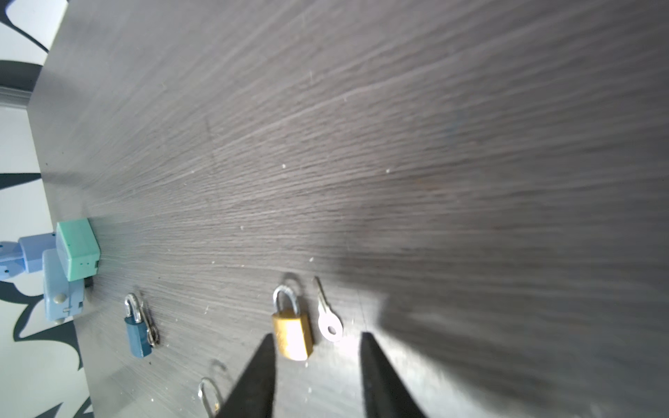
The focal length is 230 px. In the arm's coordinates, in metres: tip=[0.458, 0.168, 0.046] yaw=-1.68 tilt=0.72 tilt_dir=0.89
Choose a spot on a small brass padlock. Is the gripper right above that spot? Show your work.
Small brass padlock: pixel (293, 334)
Spot straight below the gripper: (345, 319)
Offset right in the image ≈ -0.025 m
Offset up in the image ≈ -0.012 m
Image right, in the arm's axes = (cos(yaw), sin(yaw)) = (cos(-1.68), sin(-1.68)) = (-0.109, -0.994)
Image up, in the arm's axes = (-sin(yaw), cos(yaw)) = (0.994, -0.109)
Move = offset right × image right + offset up × image up = -0.025 × (-0.109, -0.994) + (-0.012) × (0.994, -0.109) = (-0.009, 0.026) m
New position = tip + move = (0.458, 0.168) + (-0.009, 0.026) = (0.449, 0.194) m
Distance to move = √((-0.009)² + 0.026²) = 0.028 m
Lined up (within 0.02 m)? 0.028 ≥ 0.02, so no
